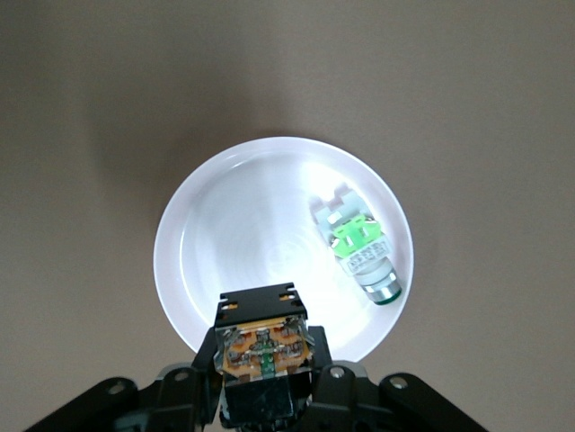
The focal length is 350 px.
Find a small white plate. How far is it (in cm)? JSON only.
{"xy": [238, 229], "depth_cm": 25.6}
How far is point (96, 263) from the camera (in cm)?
26.0
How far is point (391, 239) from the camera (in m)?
0.253
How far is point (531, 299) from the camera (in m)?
0.278
